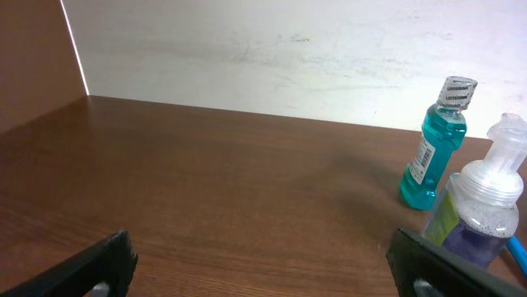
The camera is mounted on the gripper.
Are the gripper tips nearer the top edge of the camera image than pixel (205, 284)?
Yes.

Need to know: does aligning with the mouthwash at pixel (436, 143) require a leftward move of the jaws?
no

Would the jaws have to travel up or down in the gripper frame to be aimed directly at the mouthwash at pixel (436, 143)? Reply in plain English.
For pointing at the mouthwash at pixel (436, 143), the required vertical shift in the gripper's frame is down.

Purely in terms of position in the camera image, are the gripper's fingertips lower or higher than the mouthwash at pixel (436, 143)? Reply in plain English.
The gripper's fingertips are lower in the camera image.

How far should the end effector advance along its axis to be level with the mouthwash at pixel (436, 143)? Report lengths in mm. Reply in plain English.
The remaining forward travel before the fingers are even with the mouthwash at pixel (436, 143) is 225 mm.

